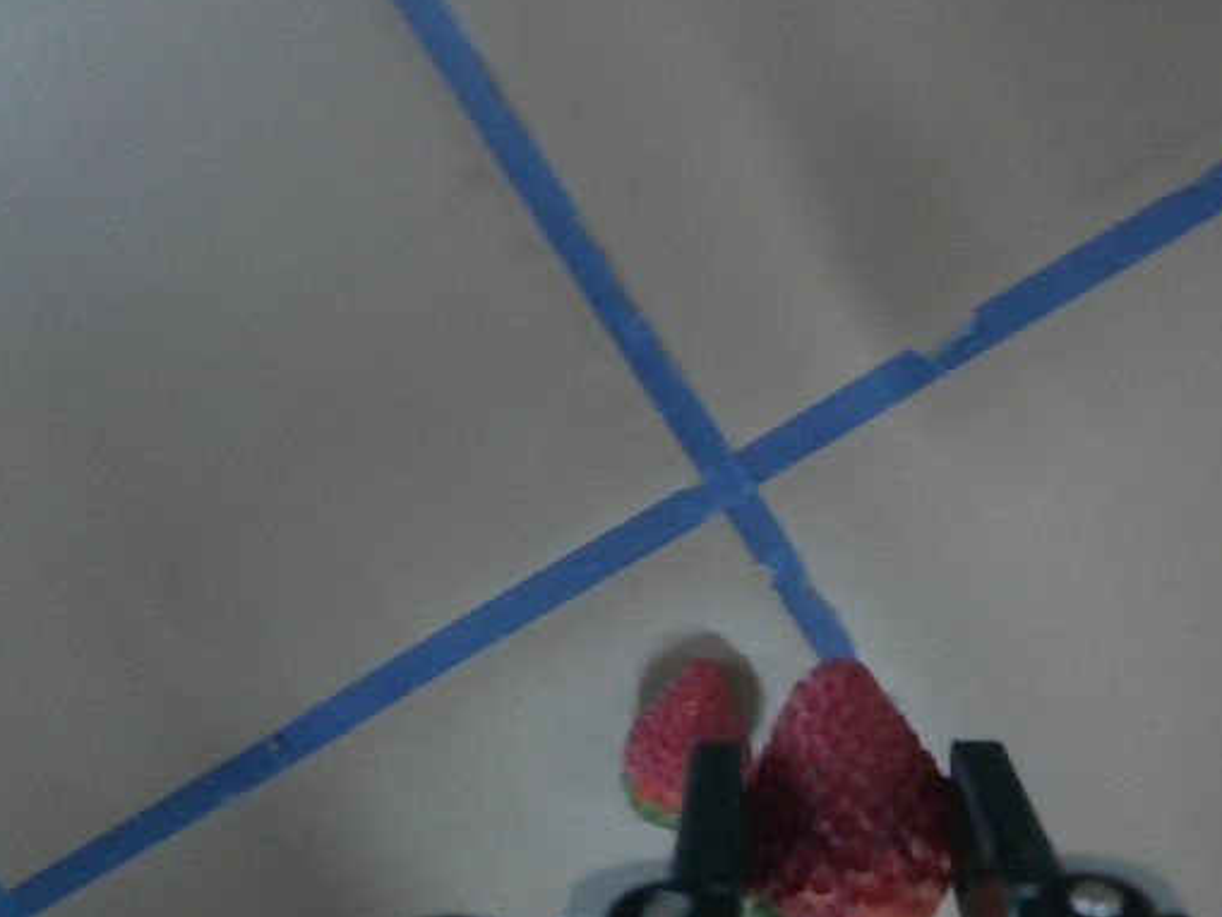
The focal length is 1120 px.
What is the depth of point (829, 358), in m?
0.257
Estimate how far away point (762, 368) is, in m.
0.259
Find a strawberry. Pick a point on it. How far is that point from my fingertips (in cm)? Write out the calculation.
Where the fingertips would meet: pixel (847, 813), depth ≈ 16.0 cm
Strawberry: pixel (692, 714), depth ≈ 25.6 cm
Forward = object depth - fingertip depth = 25.6 - 16.0 = 9.6 cm
Right of the fingertips ≈ -2.8 cm
Down from the fingertips ≈ 1.2 cm
Straight-line distance = sqrt(forward^2 + right^2 + down^2) = sqrt(9.6^2 + (-2.8)^2 + 1.2^2) = 10.1 cm
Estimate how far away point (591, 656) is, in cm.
27.5
